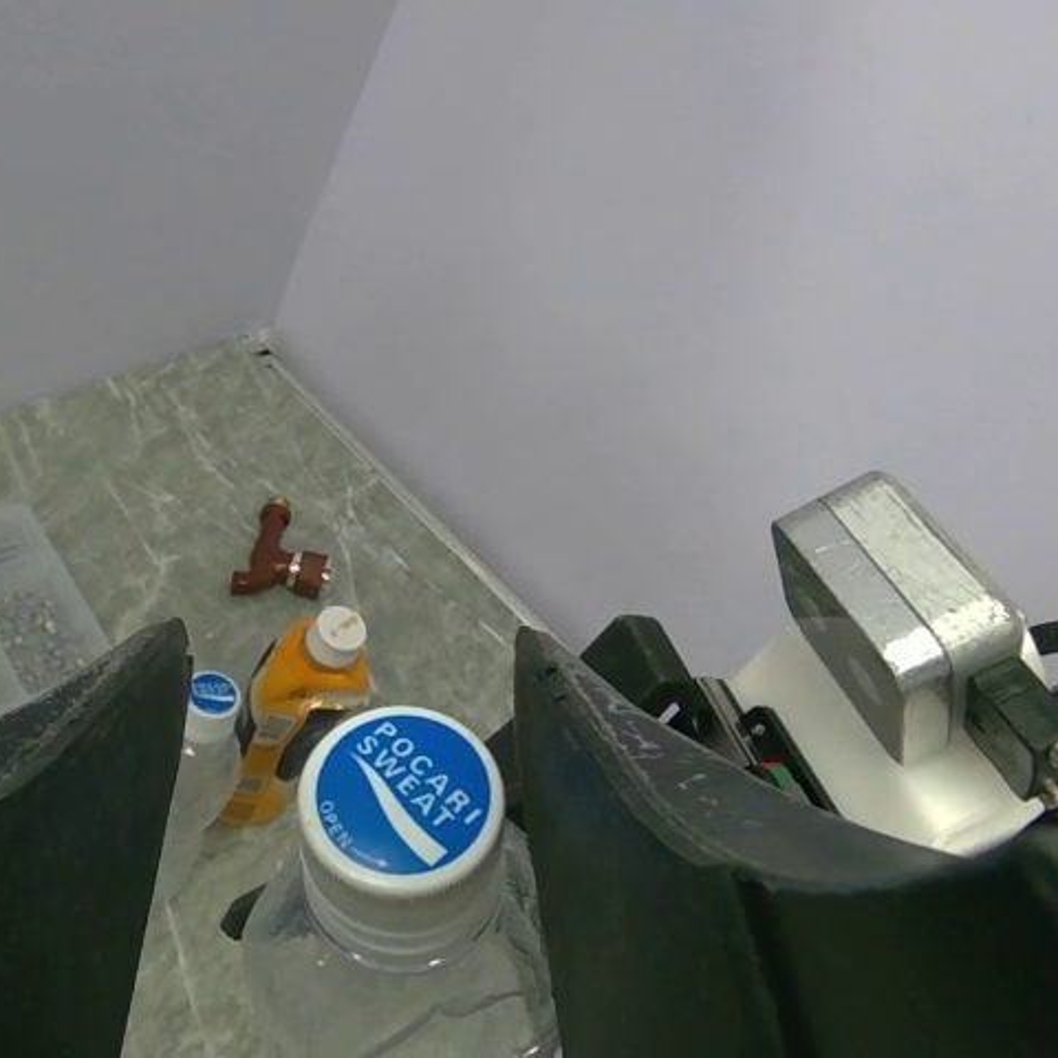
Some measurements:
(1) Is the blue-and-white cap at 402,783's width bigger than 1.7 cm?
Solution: yep
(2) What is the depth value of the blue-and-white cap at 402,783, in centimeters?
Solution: 13.4
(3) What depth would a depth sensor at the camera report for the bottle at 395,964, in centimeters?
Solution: 14.0
